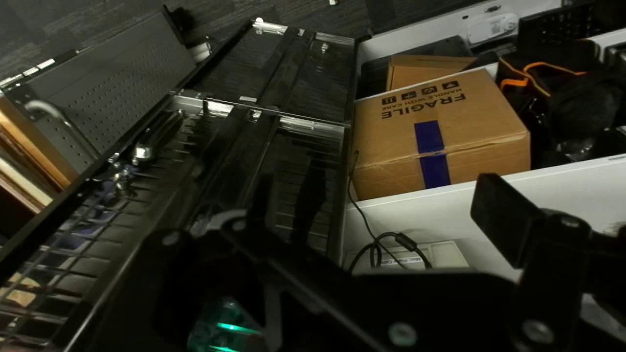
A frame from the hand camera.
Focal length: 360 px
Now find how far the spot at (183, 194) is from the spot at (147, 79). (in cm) 99.0
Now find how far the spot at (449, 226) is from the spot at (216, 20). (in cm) 153.5
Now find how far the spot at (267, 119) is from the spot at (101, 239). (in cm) 45.4
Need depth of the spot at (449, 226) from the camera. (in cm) 62.8
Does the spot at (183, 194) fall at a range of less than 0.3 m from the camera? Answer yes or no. no
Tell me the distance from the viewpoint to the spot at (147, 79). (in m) 1.412
